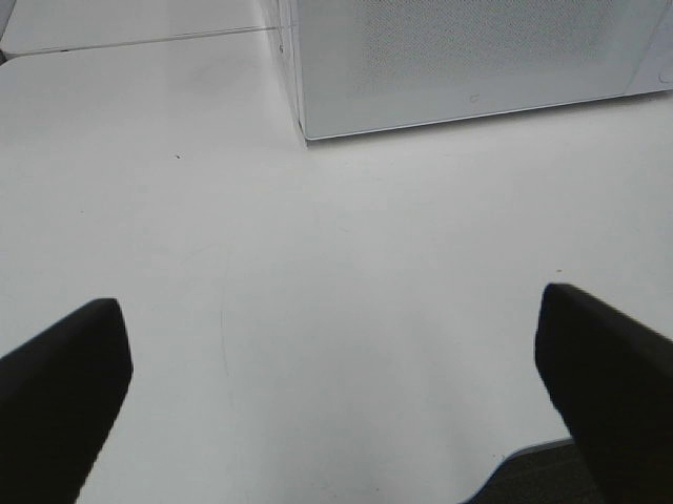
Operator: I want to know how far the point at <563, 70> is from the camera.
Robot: Roughly 53.2 cm.
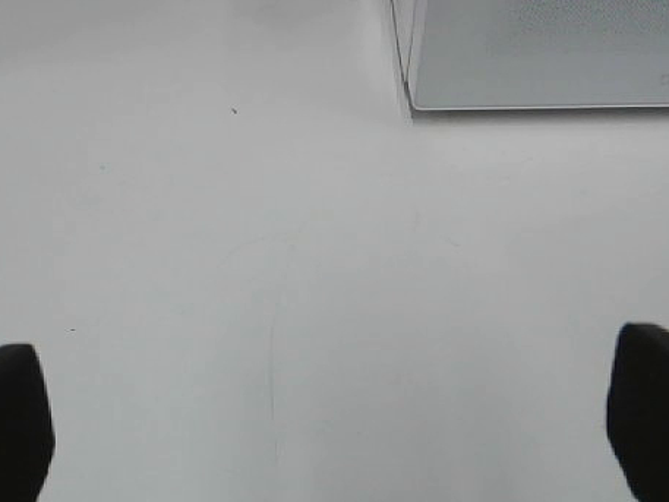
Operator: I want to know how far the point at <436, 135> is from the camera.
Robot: Roughly 53.1 cm.
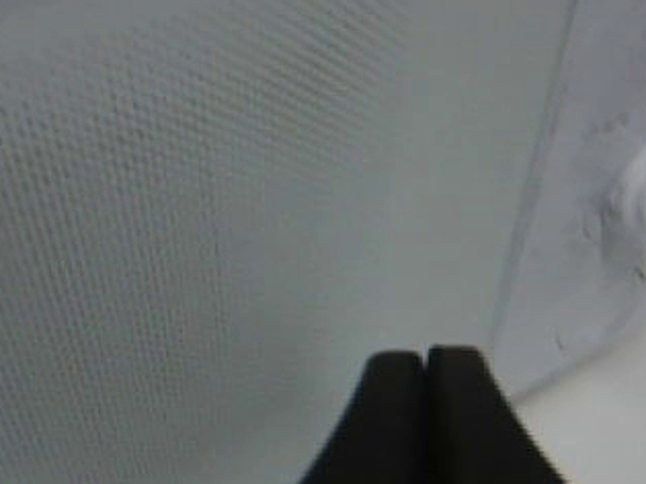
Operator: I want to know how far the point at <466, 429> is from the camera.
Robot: Roughly 9.6 cm.
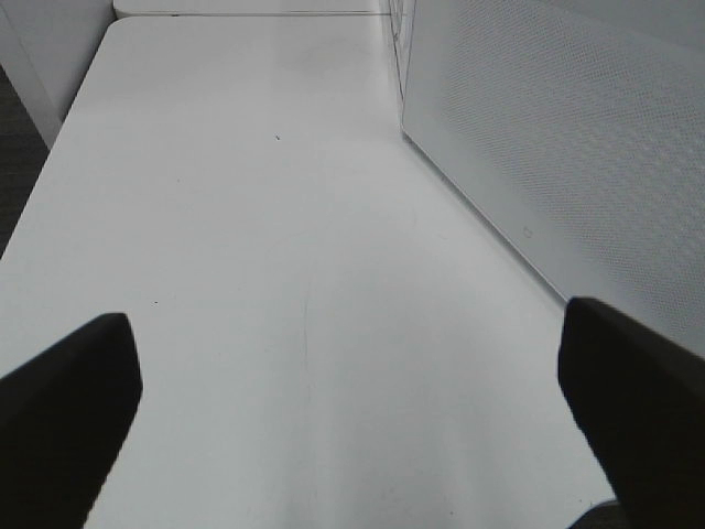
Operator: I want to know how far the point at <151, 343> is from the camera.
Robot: Roughly 40.3 cm.
